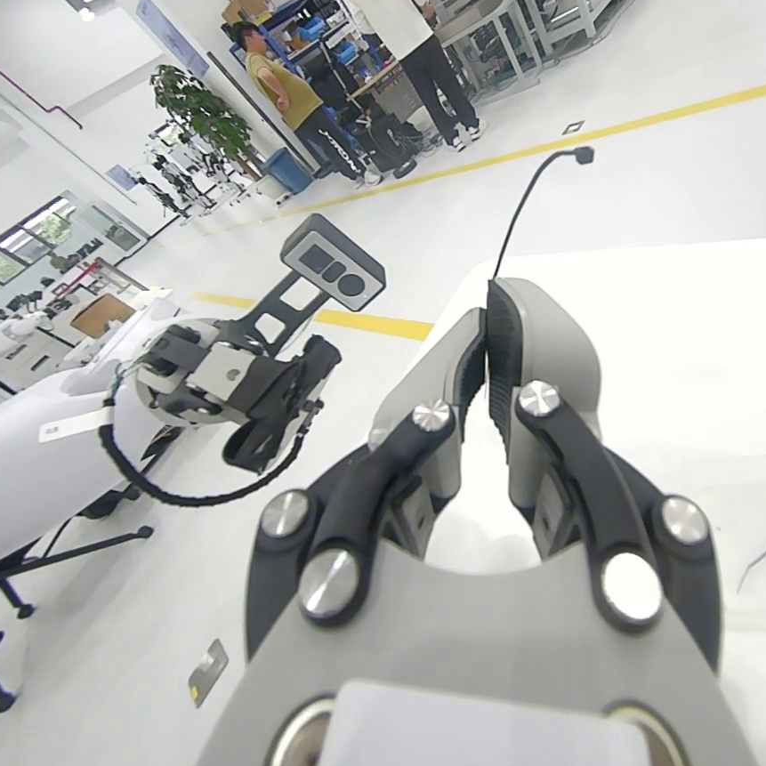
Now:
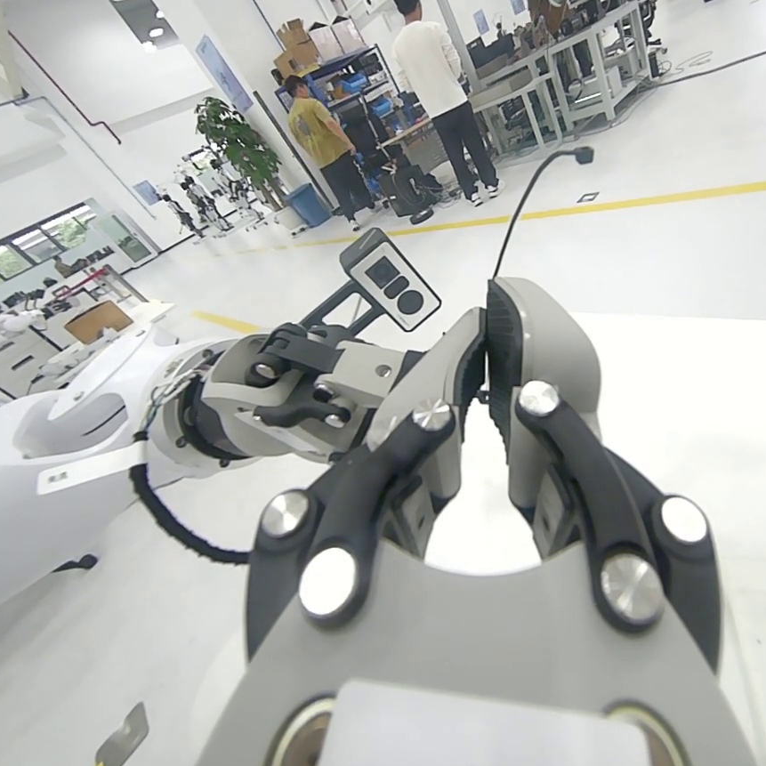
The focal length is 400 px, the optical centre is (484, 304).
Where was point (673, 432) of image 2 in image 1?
[649, 358]
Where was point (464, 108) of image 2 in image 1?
[432, 43]
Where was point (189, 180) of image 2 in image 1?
[160, 158]
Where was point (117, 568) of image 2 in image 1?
[172, 535]
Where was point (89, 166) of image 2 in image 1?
[56, 157]
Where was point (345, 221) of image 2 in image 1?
[328, 184]
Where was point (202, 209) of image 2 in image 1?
[181, 188]
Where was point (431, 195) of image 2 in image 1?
[412, 144]
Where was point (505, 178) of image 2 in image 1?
[486, 117]
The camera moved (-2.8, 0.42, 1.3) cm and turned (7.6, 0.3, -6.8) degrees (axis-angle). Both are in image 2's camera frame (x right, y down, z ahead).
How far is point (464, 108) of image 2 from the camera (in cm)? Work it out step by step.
Same point in image 1: (432, 43)
Lens distortion: small
Without the rotation = (432, 43) rotated by (-7.6, -0.3, 6.8) degrees = (460, 109)
Shift in x = 460 - 464 = -4 px, too small to triangulate
Depth by eye ~ 315.6 cm
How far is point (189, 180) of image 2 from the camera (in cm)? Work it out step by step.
Same point in image 1: (160, 158)
Lens distortion: small
Without the rotation = (160, 158) rotated by (-7.6, -0.3, 6.8) degrees = (187, 180)
Shift in x = 187 - 189 = -2 px, too small to triangulate
Depth by eye ~ 603.5 cm
